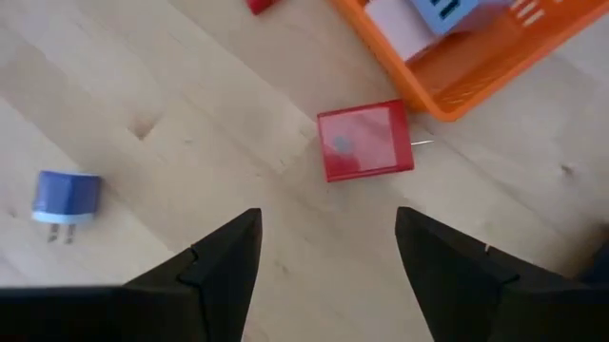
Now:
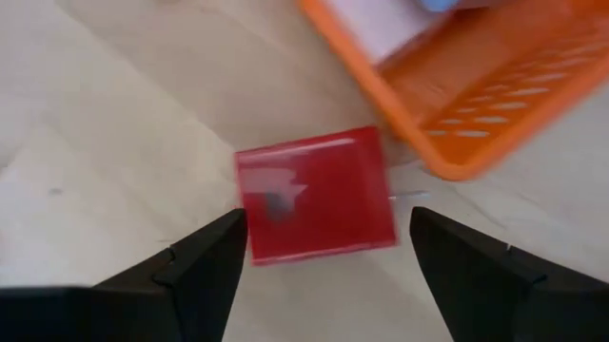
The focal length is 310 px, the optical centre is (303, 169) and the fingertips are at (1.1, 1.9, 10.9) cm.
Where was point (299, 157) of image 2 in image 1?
[355, 118]
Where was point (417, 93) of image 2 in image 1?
[429, 79]
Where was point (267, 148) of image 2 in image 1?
[336, 112]
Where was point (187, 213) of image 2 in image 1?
[276, 156]
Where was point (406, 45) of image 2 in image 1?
[421, 51]
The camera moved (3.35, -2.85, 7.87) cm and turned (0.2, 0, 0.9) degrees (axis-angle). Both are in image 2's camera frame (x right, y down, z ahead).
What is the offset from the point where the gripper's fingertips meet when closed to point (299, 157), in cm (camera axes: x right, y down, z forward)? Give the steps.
Match in image 1: (355, 118)
Lens distortion: small
Without the rotation = (355, 118) rotated by (-0.2, 0, -0.9) degrees = (354, 118)
Parallax in x = 354 - 299 = 55 px
Pixels from centre = 354 - 303 = 51 px
Depth = (focal length * move right - pixels from centre * move ahead) / parallax = (310 * 3.35 - 51 * 7.87) / 55 = (1038.5 - 401.37) / 55 = 637.13 / 55 = 11.6 cm
Right of the camera = (x - centre x) * depth / focal length = (299 - 303) * 11.6 / 310 = -0.1 cm
Down from the camera = (y - centre y) * depth / focal length = (157 - 169) * 11.6 / 310 = -0.4 cm
Offset = (right, down, depth) - fingertips = (-0.1, -0.4, 11.6) - (1.1, 1.9, 10.9) = (-1.2, -2.3, 0.7) cm
Would the fingertips close on that exact spot? no
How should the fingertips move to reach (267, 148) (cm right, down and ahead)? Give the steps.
Match in image 1: (336, 112)
Lens distortion: small
Without the rotation = (336, 112) rotated by (-0.2, 0, -0.9) degrees = (335, 113)
Parallax in x = 335 - 267 = 68 px
Pixels from centre = 335 - 303 = 32 px
Depth = (focal length * move right - pixels from centre * move ahead) / parallax = (310 * 3.35 - 32 * 7.87) / 68 = (1038.5 - 251.84) / 68 = 786.66 / 68 = 11.6 cm
Right of the camera = (x - centre x) * depth / focal length = (267 - 303) * 11.6 / 310 = -1.3 cm
Down from the camera = (y - centre y) * depth / focal length = (148 - 169) * 11.6 / 310 = -0.8 cm
Offset = (right, down, depth) - fingertips = (-1.3, -0.8, 11.6) - (1.1, 1.9, 10.9) = (-2.4, -2.7, 0.7) cm
Would the fingertips close on that exact spot? no
